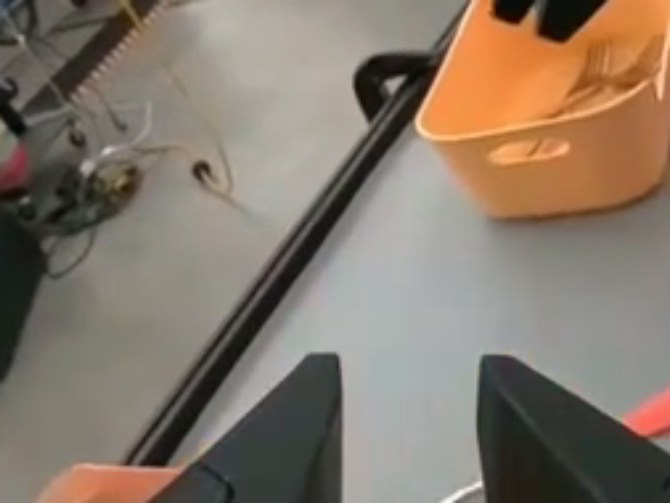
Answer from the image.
From the camera, how far is the point at (6, 480)? (in feet) Roughly is fine.
7
Estimate the distance between the camera and the point at (350, 64). (in feet) Roughly is fine.
10
Work out how far the point at (221, 194) is from the camera's viewpoint. (in feet) Roughly is fine.
9
Does the point at (401, 432) appear deeper in the image than the point at (125, 207)? Write 1 for yes and 0 for no.
0
